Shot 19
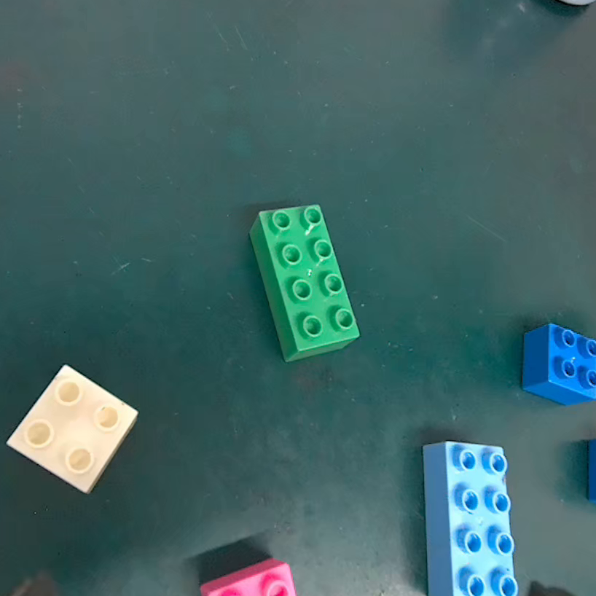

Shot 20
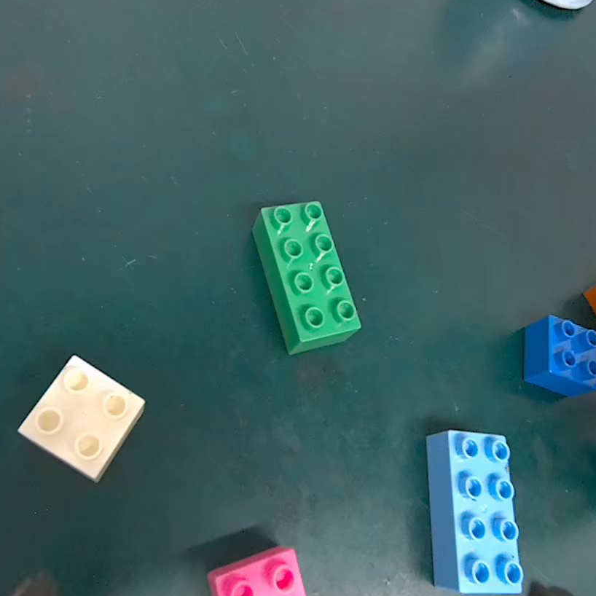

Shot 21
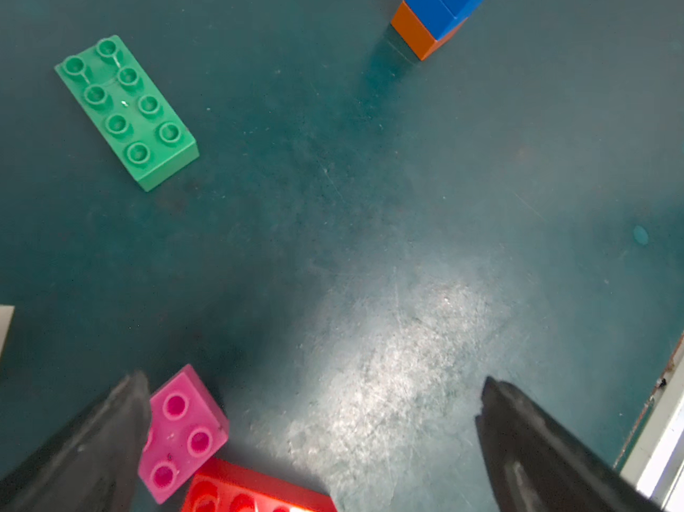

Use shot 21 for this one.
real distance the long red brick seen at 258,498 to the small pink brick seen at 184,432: 38mm.
